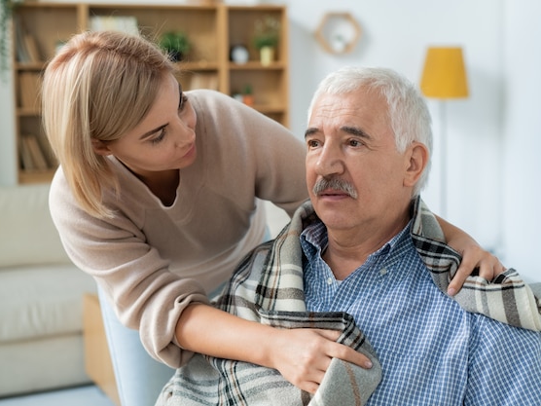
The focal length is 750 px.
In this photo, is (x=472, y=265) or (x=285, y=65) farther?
(x=285, y=65)

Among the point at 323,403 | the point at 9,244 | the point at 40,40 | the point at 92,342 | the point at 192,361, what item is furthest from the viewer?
the point at 40,40

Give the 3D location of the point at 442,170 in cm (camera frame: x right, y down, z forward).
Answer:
(130, -24, 564)

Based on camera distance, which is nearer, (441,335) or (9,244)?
(441,335)

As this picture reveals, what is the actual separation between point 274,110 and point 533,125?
1799 mm

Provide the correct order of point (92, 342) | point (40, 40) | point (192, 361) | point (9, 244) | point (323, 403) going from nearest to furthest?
point (323, 403)
point (192, 361)
point (92, 342)
point (9, 244)
point (40, 40)

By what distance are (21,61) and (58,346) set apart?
2.21 meters

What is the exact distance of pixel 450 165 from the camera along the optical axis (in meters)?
5.74

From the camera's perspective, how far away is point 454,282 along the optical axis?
1418mm

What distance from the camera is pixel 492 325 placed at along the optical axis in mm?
1371

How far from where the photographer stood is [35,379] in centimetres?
348

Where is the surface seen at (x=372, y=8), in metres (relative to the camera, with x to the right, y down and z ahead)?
(0.76, -1.45, 5.57)

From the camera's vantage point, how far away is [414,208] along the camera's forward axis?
1.59 metres

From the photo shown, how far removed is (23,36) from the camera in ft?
16.1

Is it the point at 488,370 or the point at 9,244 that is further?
the point at 9,244

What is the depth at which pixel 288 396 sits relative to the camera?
140 centimetres

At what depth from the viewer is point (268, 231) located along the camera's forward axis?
2.41 metres

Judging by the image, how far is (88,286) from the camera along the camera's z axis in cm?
360

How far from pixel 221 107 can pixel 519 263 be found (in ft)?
13.3

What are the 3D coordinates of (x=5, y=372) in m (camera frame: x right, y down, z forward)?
(-1.22, 0.78, 3.45)

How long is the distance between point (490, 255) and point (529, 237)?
13.1 ft

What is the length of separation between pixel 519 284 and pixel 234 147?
77cm

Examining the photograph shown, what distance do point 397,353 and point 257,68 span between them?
13.6ft
